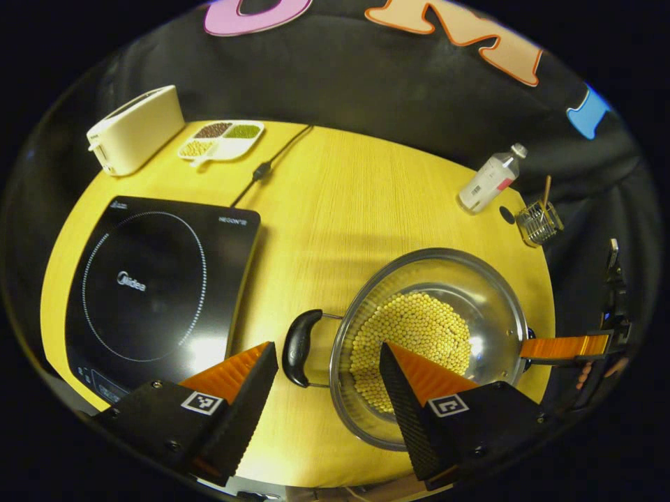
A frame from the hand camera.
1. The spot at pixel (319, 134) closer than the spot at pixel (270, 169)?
nope
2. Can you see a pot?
yep
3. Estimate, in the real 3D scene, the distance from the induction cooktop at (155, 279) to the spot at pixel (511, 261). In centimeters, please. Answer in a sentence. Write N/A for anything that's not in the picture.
The induction cooktop at (155, 279) and the spot at pixel (511, 261) are 59 cm apart.
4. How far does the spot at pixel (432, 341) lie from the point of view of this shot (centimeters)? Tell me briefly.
The depth at the spot at pixel (432, 341) is 25 cm.
